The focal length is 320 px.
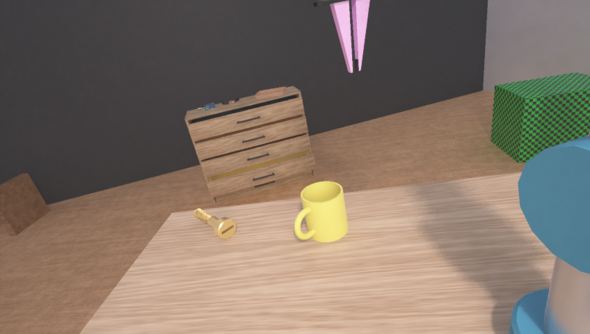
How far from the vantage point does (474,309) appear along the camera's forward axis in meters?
0.370

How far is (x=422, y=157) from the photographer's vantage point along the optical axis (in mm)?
2574

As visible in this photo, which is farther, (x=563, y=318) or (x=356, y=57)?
(x=356, y=57)

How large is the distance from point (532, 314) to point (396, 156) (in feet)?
8.017

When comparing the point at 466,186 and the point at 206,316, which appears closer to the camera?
the point at 206,316

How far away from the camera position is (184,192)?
2.828 meters

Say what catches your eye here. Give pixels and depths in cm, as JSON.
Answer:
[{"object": "bolt", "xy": [219, 225], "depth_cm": 57.1}, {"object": "mug", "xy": [323, 214], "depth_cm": 50.5}]

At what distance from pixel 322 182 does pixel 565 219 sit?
359 millimetres

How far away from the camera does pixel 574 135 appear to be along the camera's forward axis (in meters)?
2.114

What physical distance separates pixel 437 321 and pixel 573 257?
0.593ft

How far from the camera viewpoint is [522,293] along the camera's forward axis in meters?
0.377

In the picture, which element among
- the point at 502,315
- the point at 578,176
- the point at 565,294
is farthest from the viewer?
the point at 502,315

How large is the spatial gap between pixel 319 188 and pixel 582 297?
0.366 metres

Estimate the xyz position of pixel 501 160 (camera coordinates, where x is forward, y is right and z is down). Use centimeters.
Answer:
(230.7, 147.8, -4.7)

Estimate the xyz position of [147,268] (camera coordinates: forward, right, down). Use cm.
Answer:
(55.5, -25.3, 17.4)

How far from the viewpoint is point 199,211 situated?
25.33 inches

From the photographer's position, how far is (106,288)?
6.095 ft

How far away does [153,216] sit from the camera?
2.533m
